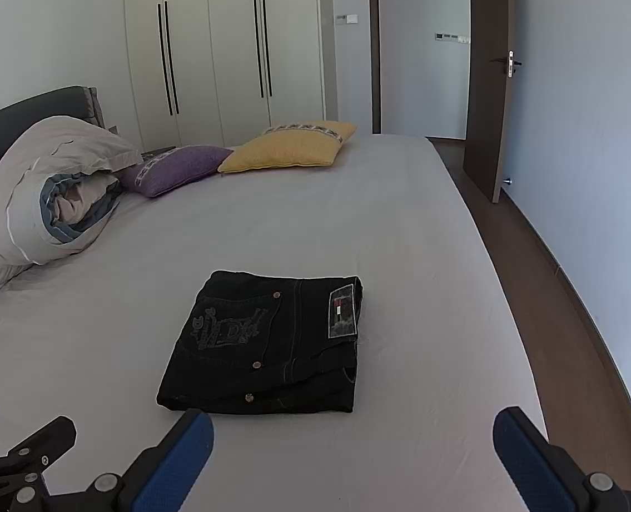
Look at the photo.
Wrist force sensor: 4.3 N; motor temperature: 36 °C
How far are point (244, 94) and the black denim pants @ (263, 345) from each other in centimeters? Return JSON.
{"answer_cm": 197.6}

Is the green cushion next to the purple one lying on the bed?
The cushion next to the purple one is on the bed, but it is yellow, not green.

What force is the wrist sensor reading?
4.3 N

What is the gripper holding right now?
Nothing

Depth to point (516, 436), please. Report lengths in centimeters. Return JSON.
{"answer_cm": 8.1}

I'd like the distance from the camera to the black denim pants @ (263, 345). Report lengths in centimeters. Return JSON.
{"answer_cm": 41.8}

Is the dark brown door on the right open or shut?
The dark brown door is open.

